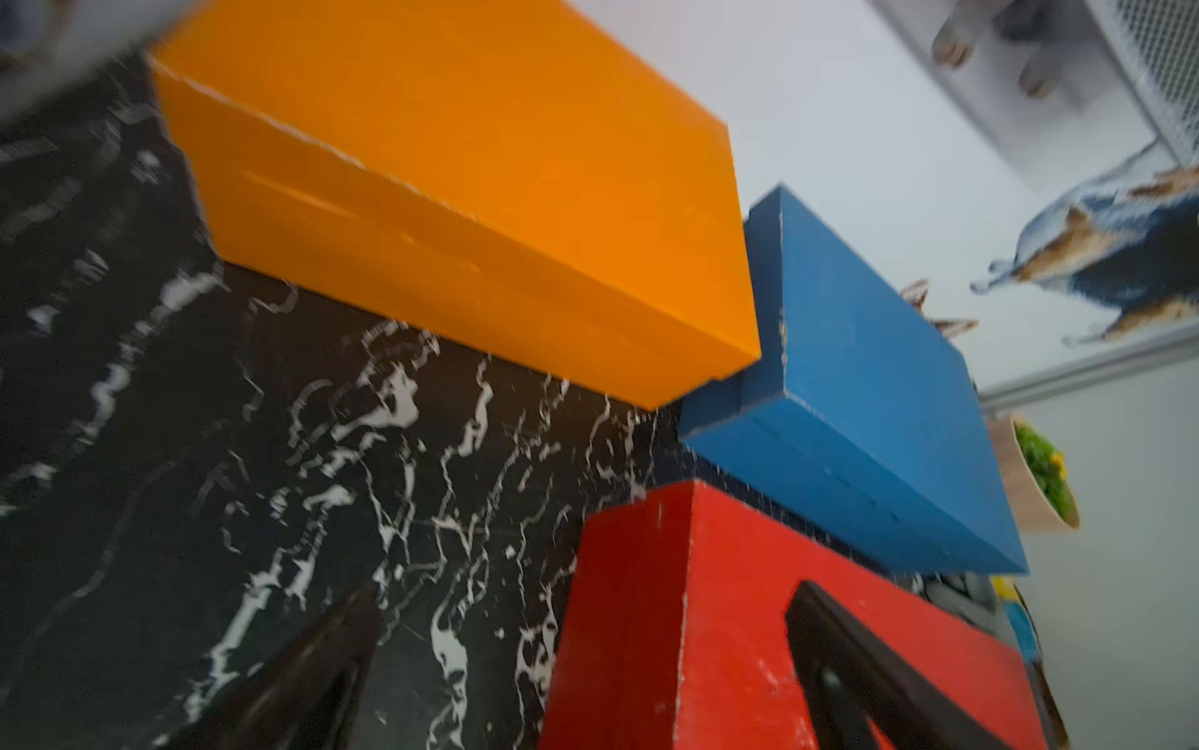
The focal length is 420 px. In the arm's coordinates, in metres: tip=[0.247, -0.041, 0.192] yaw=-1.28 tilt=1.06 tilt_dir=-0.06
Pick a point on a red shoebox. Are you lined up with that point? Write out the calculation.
Red shoebox: pixel (676, 667)
Going straight down, the gripper lands at: (412, 605)
Error right in the image ≈ 0.087 m
Error up in the image ≈ -0.022 m
Image right, in the arm's axes = (cos(yaw), sin(yaw)) = (cos(-1.28), sin(-1.28)) = (0.287, -0.958)
Image up, in the arm's axes = (-sin(yaw), cos(yaw)) = (0.958, 0.287)
Move = error right × image right + error up × image up = 0.087 × (0.287, -0.958) + (-0.022) × (0.958, 0.287) = (0.004, -0.090) m
New position = tip + move = (0.247, -0.041) + (0.004, -0.090) = (0.251, -0.131) m
Distance to move = √(0.004² + (-0.090)²) = 0.090 m
Lined up (within 0.02 m)? 0.090 ≥ 0.02, so no
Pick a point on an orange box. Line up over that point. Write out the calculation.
Orange box: pixel (447, 160)
Going straight down, the gripper lands at: (412, 605)
Error right in the image ≈ -0.043 m (measured in the arm's xy plane; from this camera angle, the point appears right of the landing spot)
Error up in the image ≈ 0.187 m
Image right, in the arm's axes = (cos(yaw), sin(yaw)) = (cos(-1.28), sin(-1.28)) = (0.287, -0.958)
Image up, in the arm's axes = (-sin(yaw), cos(yaw)) = (0.958, 0.287)
Move = error right × image right + error up × image up = -0.043 × (0.287, -0.958) + 0.187 × (0.958, 0.287) = (0.167, 0.095) m
New position = tip + move = (0.247, -0.041) + (0.167, 0.095) = (0.414, 0.054) m
Distance to move = √(0.167² + 0.095²) = 0.192 m
Lined up before the move (within 0.02 m)? 0.192 ≥ 0.02, so no
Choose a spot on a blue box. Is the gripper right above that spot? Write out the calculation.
Blue box: pixel (847, 425)
Going straight down, the gripper lands at: (412, 605)
Error right in the image ≈ 0.265 m
Error up in the image ≈ 0.111 m
Image right, in the arm's axes = (cos(yaw), sin(yaw)) = (cos(-1.28), sin(-1.28)) = (0.287, -0.958)
Image up, in the arm's axes = (-sin(yaw), cos(yaw)) = (0.958, 0.287)
Move = error right × image right + error up × image up = 0.265 × (0.287, -0.958) + 0.111 × (0.958, 0.287) = (0.182, -0.222) m
New position = tip + move = (0.247, -0.041) + (0.182, -0.222) = (0.429, -0.263) m
Distance to move = √(0.182² + (-0.222)²) = 0.287 m
Lined up (within 0.02 m)? 0.287 ≥ 0.02, so no
